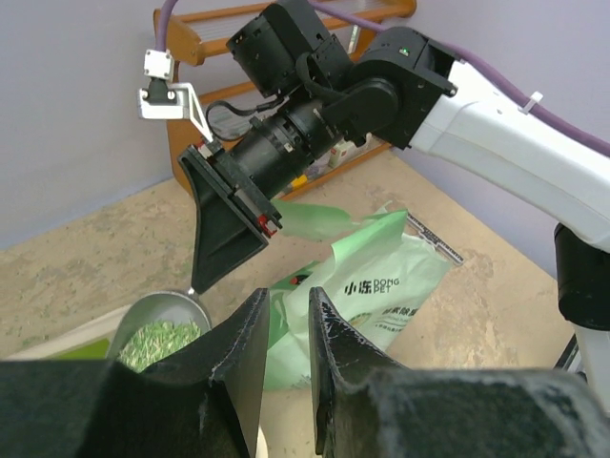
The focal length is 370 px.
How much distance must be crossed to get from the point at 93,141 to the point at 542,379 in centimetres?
66.5

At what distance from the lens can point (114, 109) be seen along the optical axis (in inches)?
22.14

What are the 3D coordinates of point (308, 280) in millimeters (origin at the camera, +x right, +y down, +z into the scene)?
(-1, 46, 362)

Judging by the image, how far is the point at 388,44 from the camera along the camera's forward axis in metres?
0.265

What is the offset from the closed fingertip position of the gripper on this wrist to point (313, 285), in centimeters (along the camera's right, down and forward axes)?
(1.1, 2.5, 19.8)

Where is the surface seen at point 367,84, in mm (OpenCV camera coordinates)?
(39, -101, 252)

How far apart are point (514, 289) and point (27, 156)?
836 mm

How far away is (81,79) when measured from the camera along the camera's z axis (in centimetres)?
50.2

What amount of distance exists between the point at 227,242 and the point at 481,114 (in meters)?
0.218

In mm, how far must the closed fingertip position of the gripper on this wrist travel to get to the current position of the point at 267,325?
18

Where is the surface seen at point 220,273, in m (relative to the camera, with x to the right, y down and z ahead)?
(-0.078, 0.036, 0.324)

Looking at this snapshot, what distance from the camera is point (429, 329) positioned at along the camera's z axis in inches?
24.19

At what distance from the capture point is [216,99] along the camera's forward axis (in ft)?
2.112

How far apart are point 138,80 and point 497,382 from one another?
641mm

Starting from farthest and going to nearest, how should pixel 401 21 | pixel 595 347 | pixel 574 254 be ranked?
1. pixel 401 21
2. pixel 595 347
3. pixel 574 254

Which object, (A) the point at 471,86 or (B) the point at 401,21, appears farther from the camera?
(B) the point at 401,21

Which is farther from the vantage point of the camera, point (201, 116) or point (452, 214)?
point (452, 214)

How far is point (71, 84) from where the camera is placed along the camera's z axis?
497 mm

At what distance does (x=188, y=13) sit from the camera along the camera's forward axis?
1.754 feet

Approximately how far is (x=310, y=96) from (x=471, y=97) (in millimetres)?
123

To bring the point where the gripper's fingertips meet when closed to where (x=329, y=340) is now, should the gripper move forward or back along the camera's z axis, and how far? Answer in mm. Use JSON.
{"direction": "back", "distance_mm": 58}

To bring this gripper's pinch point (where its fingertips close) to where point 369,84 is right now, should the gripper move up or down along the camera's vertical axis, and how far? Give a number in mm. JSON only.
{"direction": "up", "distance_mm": 125}

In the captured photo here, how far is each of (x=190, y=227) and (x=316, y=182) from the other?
26.4 centimetres

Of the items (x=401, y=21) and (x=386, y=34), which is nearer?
(x=386, y=34)

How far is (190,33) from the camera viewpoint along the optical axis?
0.462 m

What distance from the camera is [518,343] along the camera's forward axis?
2.056 ft

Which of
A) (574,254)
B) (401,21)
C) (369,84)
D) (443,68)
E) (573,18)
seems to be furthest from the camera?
(401,21)
